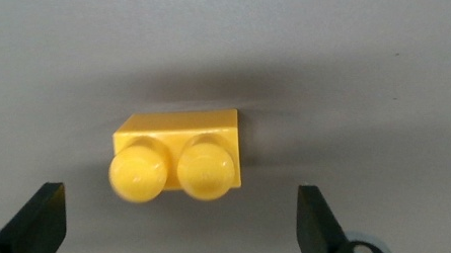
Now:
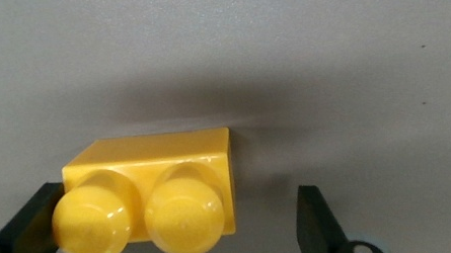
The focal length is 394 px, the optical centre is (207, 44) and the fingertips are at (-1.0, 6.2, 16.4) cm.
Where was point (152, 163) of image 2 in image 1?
[181, 132]
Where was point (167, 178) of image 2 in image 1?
[193, 143]
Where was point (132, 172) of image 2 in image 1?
[166, 138]
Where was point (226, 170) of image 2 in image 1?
[236, 139]
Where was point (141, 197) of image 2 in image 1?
[173, 157]
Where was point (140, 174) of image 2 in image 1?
[172, 140]
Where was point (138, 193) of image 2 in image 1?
[171, 154]
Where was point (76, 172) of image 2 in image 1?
[124, 137]
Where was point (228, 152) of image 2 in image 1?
[238, 127]
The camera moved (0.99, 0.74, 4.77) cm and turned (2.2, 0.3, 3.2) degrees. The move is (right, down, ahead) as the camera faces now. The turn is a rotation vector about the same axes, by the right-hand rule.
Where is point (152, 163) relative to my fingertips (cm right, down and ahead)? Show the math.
In image 1: (181, 132)
Lens distortion: small
With the camera's turn undone = (181, 132) rotated by (-2.2, -0.3, -3.2) degrees = (184, 149)
Disparity in x = 184 - 152 = 32 px
Pixels from centre = 184 - 207 = -23 px
Depth = (focal length * move right - pixels from centre * move ahead) / disparity = (394 * 0.99 - (-23) * 4.77) / 32 = (390.06 - (-109.71)) / 32 = 499.77 / 32 = 15.6 cm
Right of the camera = (x - centre x) * depth / focal length = (152 - 207) * 15.6 / 394 = -2.2 cm
Down from the camera = (y - centre y) * depth / focal length = (163 - 44) * 15.6 / 394 = 4.7 cm
From the fingertips = (right, down, depth) - fingertips = (-2.2, 4.7, 15.6) - (-1.0, 6.2, 16.4) = (-1.2, -1.5, -0.8) cm
If I closed now, would that point be between the fingertips? maybe
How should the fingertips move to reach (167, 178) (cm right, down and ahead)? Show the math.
In image 1: (193, 143)
Lens distortion: small
With the camera's turn undone = (193, 143) rotated by (-2.2, -0.3, -3.2) degrees = (197, 160)
Disparity in x = 197 - 167 = 30 px
Pixels from centre = 197 - 207 = -10 px
Depth = (focal length * move right - pixels from centre * move ahead) / disparity = (394 * 0.99 - (-10) * 4.77) / 30 = (390.06 - (-47.7)) / 30 = 437.76 / 30 = 14.6 cm
Right of the camera = (x - centre x) * depth / focal length = (167 - 207) * 14.6 / 394 = -1.5 cm
Down from the camera = (y - centre y) * depth / focal length = (178 - 44) * 14.6 / 394 = 5.0 cm
From the fingertips = (right, down, depth) - fingertips = (-1.5, 5.0, 14.6) - (-1.0, 6.2, 16.4) = (-0.5, -1.2, -1.8) cm
If I closed now, would that point be between the fingertips? maybe
